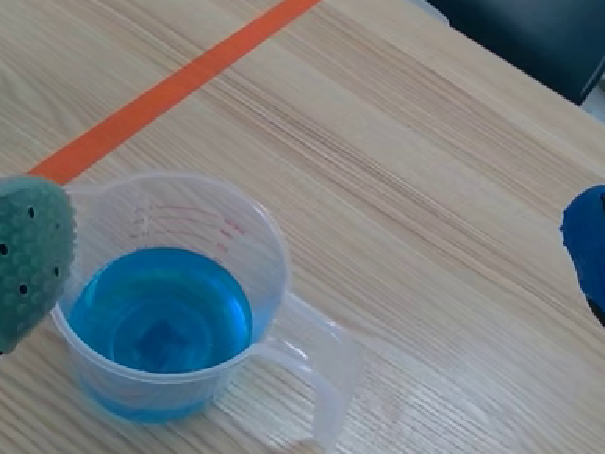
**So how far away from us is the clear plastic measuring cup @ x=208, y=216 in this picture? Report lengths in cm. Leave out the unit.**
27.4

